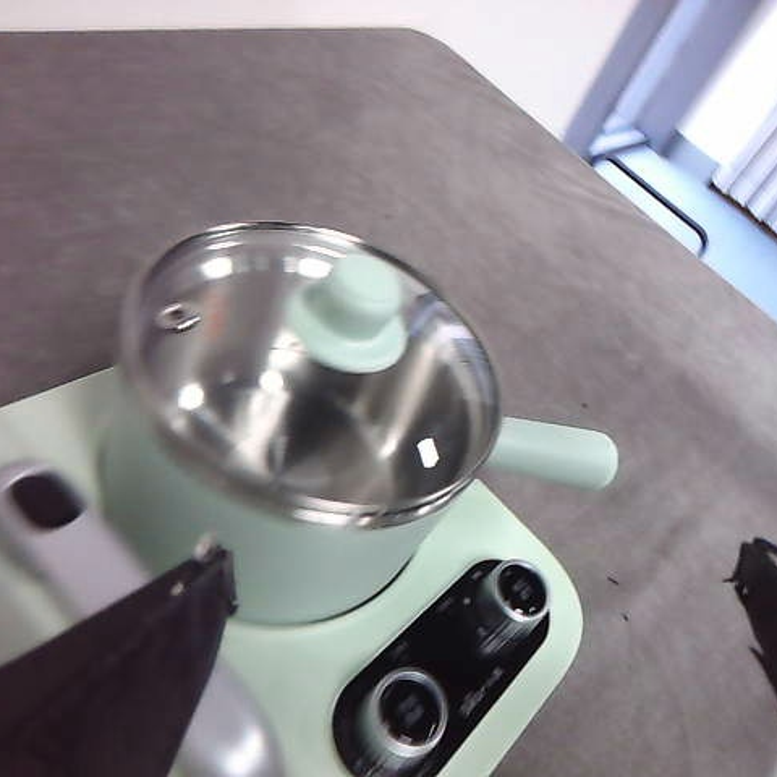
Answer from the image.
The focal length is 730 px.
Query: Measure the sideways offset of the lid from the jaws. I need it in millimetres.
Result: About 77mm left, I think.
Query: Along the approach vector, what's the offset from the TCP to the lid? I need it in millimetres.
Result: About 167mm.
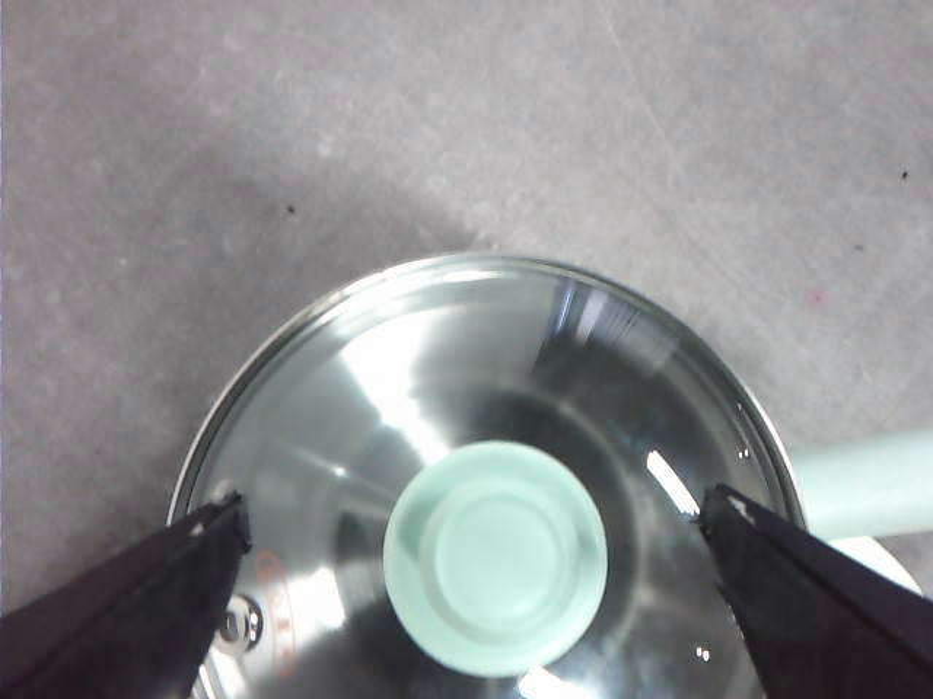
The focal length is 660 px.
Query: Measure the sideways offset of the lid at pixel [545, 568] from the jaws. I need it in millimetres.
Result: About 12mm right, I think.
